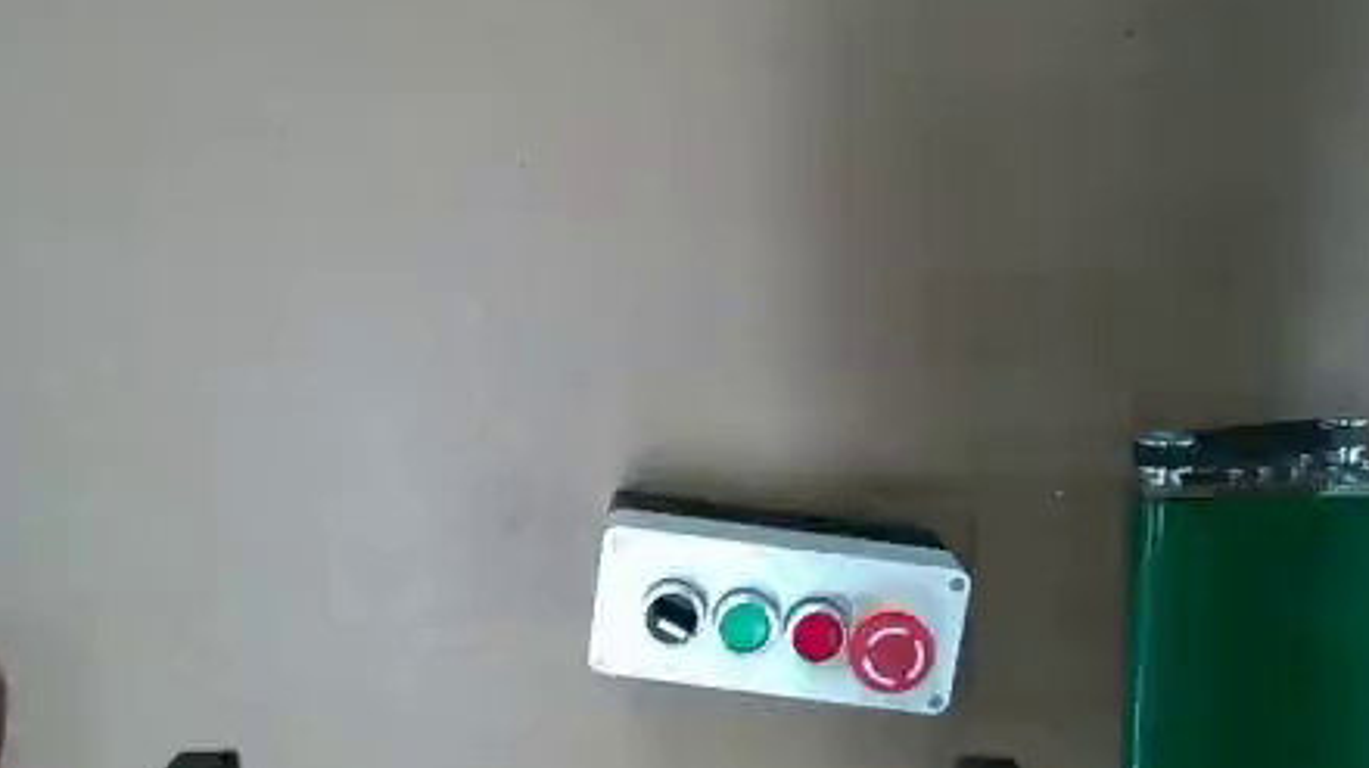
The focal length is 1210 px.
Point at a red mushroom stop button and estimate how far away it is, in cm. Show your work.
Location: (891, 654)
Opposite edges: (850, 651), (934, 651)
Apparent size = 934 - 850 = 84 px
Actual size ≈ 3.8 cm
Distance from the camera = focal length * actual size / apparent size = 1210 * 3.8 / 84 = 54.7 cm
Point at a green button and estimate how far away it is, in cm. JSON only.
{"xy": [745, 623], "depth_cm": 54.7}
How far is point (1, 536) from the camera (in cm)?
61.7
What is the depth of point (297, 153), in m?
0.588
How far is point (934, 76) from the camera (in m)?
0.585
